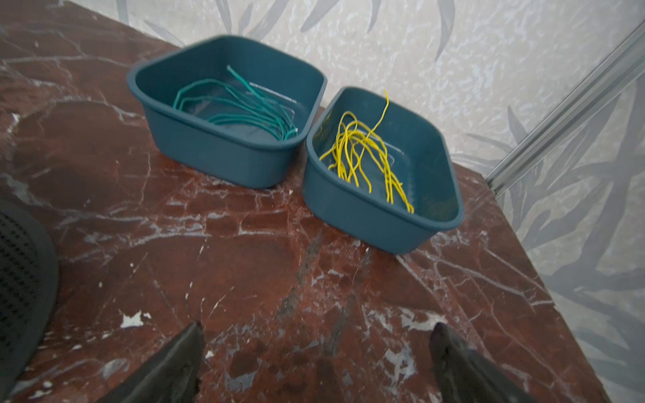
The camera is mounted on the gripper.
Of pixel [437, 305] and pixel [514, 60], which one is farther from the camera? pixel [514, 60]
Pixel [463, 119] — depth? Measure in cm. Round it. 45
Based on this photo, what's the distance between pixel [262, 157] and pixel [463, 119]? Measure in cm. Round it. 43
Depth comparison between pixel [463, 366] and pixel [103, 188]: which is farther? pixel [103, 188]
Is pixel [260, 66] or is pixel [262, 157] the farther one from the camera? pixel [260, 66]
